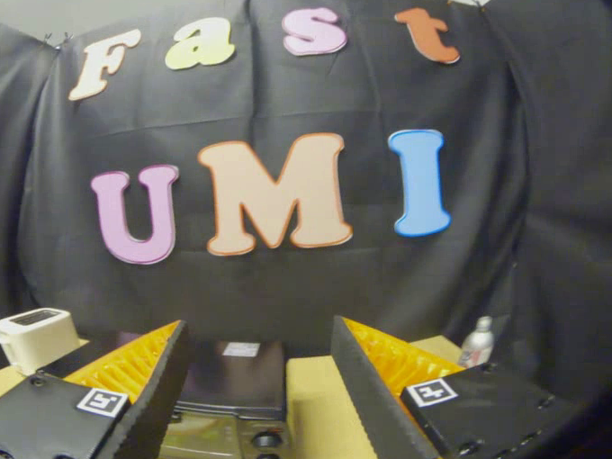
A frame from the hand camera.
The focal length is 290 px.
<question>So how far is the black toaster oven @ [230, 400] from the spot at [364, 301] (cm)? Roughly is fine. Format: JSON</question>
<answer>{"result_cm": 50}</answer>
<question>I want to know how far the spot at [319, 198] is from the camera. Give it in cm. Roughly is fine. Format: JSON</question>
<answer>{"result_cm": 69}</answer>
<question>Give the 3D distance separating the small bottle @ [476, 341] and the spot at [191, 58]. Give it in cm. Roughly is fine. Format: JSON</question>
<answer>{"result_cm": 107}</answer>
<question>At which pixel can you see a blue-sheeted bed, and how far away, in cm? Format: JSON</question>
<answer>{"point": null, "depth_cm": null}</answer>
